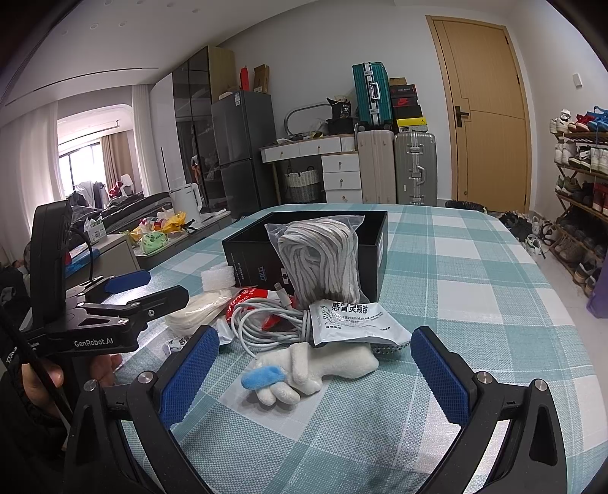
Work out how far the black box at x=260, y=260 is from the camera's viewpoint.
24.9 cm
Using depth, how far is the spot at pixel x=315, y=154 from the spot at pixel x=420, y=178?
92.8 cm
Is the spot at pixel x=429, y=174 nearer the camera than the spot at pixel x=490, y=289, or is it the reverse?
The spot at pixel x=490, y=289
